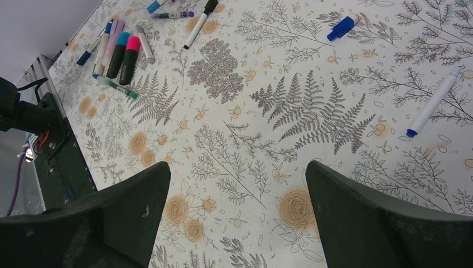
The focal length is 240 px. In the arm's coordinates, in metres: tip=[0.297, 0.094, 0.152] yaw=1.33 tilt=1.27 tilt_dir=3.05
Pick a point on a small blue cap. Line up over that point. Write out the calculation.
Small blue cap: pixel (411, 133)
Going straight down, the gripper lands at: (295, 194)
Error right in the picture ≈ 0.123 m
Error up in the picture ≈ 0.052 m
Picture right, in the arm's axes = (cos(yaw), sin(yaw)) = (cos(1.33), sin(1.33)) = (0.238, 0.971)
Picture up, in the arm's axes = (-sin(yaw), cos(yaw)) = (-0.971, 0.238)
Move = error right × picture right + error up × picture up = 0.123 × (0.238, 0.971) + 0.052 × (-0.971, 0.238) = (-0.021, 0.132) m
Goal = tip + move = (0.297, 0.094) + (-0.021, 0.132) = (0.276, 0.226) m
Length of the move = √((-0.021)² + 0.132²) = 0.134 m
Lined up before moving (within 0.02 m)? 0.134 ≥ 0.02, so no
